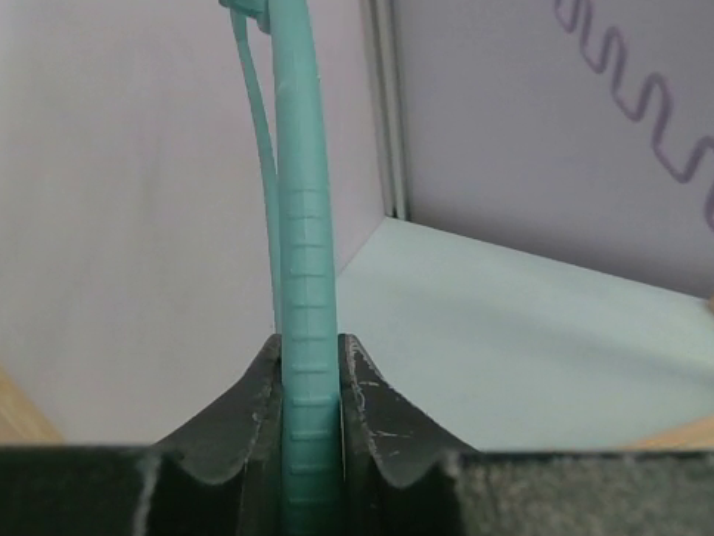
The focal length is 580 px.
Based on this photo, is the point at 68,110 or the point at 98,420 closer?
the point at 68,110

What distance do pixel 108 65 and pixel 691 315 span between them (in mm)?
625

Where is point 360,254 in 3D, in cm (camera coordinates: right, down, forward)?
(0.4, -1.8, 78.1)

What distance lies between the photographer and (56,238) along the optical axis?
38.3 cm

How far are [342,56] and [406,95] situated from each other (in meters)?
0.113

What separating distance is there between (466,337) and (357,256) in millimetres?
195

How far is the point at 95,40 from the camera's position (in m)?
0.370

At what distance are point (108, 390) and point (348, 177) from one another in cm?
38.1

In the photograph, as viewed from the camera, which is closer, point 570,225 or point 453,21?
point 453,21

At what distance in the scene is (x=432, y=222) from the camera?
82.3 centimetres

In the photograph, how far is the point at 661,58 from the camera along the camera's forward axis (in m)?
0.546

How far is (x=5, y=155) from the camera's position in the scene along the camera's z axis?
338mm

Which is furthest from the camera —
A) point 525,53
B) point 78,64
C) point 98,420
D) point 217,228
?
point 525,53

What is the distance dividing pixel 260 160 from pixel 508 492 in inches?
21.17

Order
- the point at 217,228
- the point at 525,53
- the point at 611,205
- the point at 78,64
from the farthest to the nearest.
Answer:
the point at 611,205 > the point at 525,53 > the point at 217,228 > the point at 78,64

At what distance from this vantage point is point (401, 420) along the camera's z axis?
9.0 centimetres

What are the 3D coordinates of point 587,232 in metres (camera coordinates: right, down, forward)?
(0.276, -0.042, 0.709)

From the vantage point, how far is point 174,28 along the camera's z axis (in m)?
0.424

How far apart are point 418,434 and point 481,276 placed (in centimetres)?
66.0

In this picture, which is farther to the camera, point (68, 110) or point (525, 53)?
point (525, 53)

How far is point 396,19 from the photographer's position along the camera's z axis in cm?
64.8

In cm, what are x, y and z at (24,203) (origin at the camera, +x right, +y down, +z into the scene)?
(-21.3, -4.2, 35.6)

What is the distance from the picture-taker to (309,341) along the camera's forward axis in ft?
0.363
